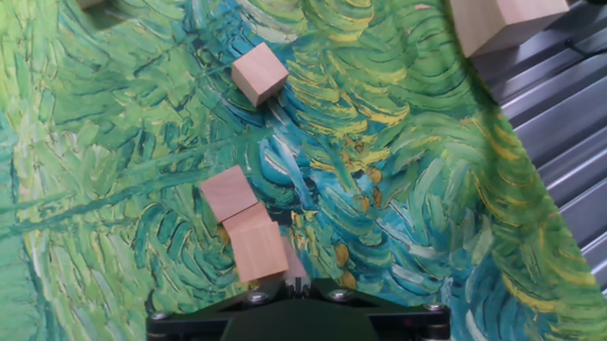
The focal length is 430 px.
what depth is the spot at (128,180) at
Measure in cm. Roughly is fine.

roughly 31 cm

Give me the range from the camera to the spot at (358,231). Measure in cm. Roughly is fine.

roughly 33 cm

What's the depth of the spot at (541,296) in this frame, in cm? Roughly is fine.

roughly 35 cm

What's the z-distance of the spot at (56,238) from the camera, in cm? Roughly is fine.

roughly 29 cm

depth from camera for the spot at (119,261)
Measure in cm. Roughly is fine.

roughly 30 cm

